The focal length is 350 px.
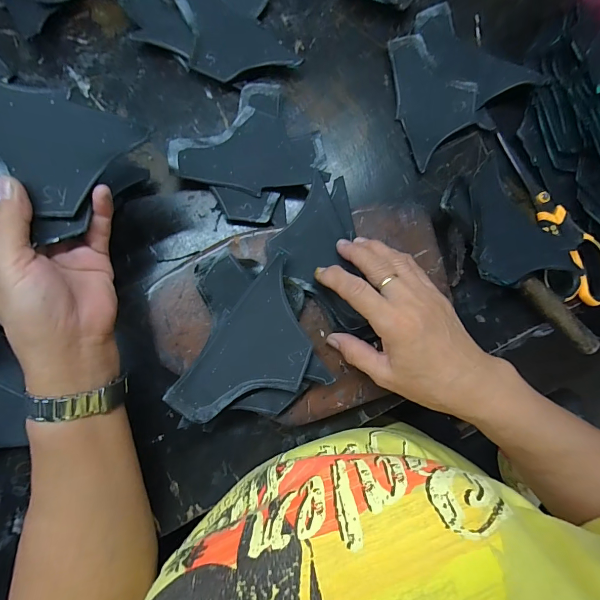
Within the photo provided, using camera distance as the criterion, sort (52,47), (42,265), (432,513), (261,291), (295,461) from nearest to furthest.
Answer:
(432,513) → (42,265) → (295,461) → (261,291) → (52,47)

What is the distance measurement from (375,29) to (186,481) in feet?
1.611

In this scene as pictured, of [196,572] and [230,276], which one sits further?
[230,276]

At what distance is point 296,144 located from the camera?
33.9 centimetres

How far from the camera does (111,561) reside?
0.805 feet

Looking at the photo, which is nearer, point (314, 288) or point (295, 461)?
point (295, 461)

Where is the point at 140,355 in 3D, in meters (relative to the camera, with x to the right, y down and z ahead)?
(-0.148, 0.052, 0.323)

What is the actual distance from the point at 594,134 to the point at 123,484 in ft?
1.708

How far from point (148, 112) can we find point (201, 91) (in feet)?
0.178

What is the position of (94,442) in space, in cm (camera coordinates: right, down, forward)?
(-14.1, 9.8, 23.9)

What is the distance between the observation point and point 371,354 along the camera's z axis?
0.279 metres

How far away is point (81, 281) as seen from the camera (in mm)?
247

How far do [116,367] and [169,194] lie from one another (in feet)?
0.553

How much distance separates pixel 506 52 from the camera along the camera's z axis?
0.375 metres

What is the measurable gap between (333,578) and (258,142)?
1.111 ft

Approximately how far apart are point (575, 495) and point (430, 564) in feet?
0.514

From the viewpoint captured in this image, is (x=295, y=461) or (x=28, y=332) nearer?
(x=28, y=332)

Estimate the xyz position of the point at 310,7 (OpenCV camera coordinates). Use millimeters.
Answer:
(11, -309, 369)

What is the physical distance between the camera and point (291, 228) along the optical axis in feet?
1.026

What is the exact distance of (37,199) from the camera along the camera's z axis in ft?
0.773

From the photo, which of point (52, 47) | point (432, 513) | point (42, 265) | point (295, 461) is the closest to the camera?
point (432, 513)

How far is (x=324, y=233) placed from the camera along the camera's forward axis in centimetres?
31.6

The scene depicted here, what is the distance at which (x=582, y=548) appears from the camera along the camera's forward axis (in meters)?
0.165
